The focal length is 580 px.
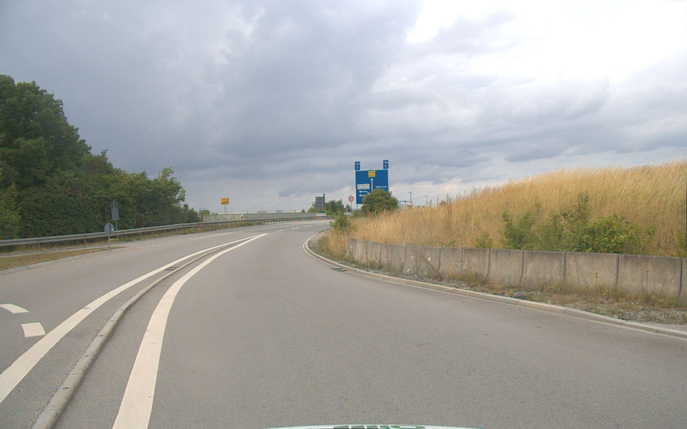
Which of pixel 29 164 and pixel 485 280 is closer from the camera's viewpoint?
pixel 485 280

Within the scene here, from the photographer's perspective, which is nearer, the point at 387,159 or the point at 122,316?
the point at 122,316

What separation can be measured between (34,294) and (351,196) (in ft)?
165

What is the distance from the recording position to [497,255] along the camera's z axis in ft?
41.3

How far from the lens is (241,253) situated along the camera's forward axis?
27.2m

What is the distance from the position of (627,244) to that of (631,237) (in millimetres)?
147

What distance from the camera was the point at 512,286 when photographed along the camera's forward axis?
11.6 metres

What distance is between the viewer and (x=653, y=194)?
14793mm

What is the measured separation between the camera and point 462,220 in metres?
19.8

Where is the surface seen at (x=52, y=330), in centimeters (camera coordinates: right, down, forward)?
(-424, 163, 824)

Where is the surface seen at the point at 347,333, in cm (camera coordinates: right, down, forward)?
(-1, 155, 769)

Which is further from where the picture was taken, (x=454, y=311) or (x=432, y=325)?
(x=454, y=311)

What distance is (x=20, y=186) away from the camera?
45.7 m

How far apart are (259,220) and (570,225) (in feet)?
200

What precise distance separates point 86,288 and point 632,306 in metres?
12.0

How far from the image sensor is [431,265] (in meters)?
14.6

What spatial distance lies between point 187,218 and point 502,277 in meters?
51.7

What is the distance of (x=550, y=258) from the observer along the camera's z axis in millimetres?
11273

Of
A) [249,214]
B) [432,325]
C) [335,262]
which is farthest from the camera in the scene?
[249,214]

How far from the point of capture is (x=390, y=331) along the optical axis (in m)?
7.67

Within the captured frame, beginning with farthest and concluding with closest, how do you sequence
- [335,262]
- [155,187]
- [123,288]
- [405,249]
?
[155,187]
[335,262]
[405,249]
[123,288]

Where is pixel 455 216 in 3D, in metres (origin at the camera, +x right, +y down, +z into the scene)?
(3.77, 0.19, 20.40)

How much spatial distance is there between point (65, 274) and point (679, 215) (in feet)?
56.9
